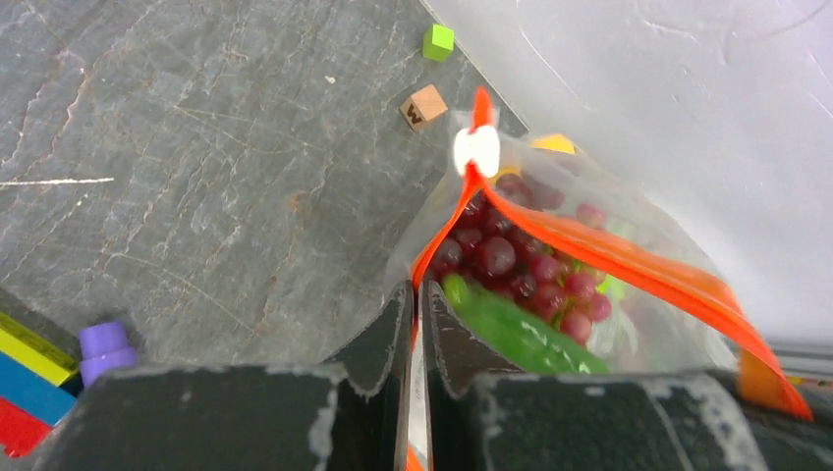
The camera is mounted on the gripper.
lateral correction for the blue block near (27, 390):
left
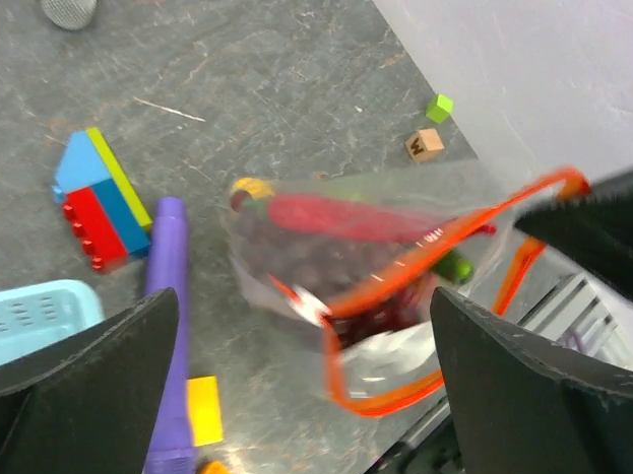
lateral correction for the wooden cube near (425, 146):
right
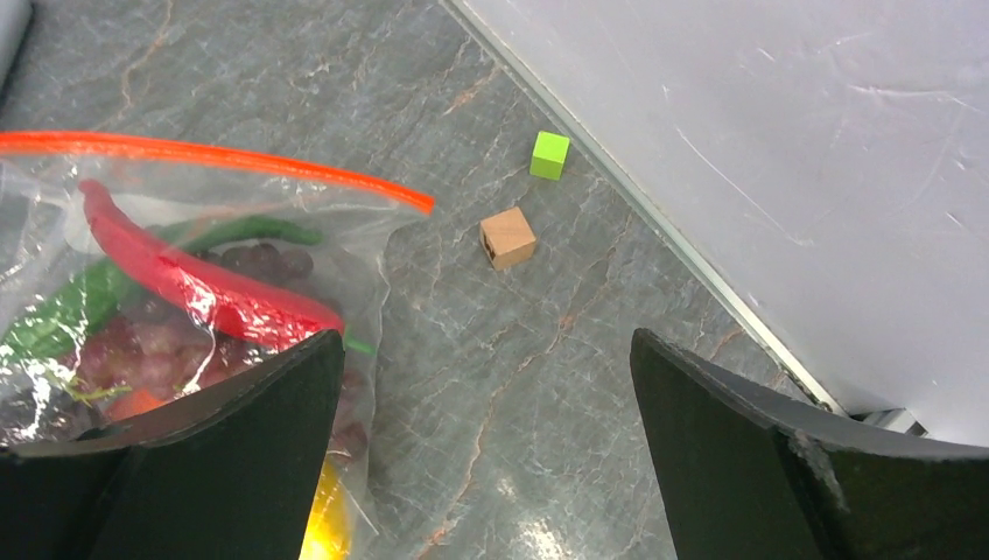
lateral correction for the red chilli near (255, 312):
left
